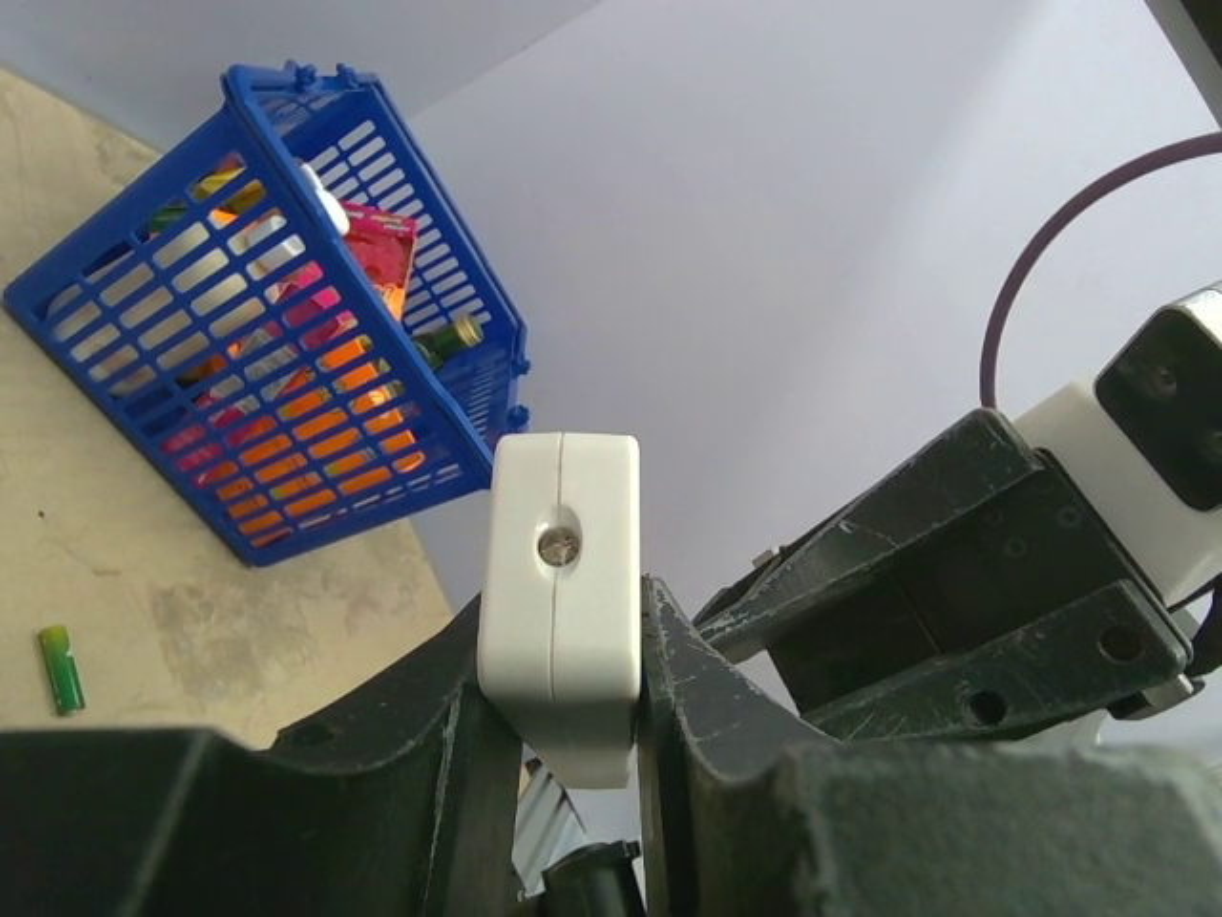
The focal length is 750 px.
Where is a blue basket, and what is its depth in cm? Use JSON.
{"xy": [111, 304], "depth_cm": 43.0}
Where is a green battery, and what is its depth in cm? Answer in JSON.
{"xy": [52, 639], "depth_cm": 36.1}
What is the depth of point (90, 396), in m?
0.459
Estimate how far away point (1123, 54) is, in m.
0.747
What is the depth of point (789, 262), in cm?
79.8
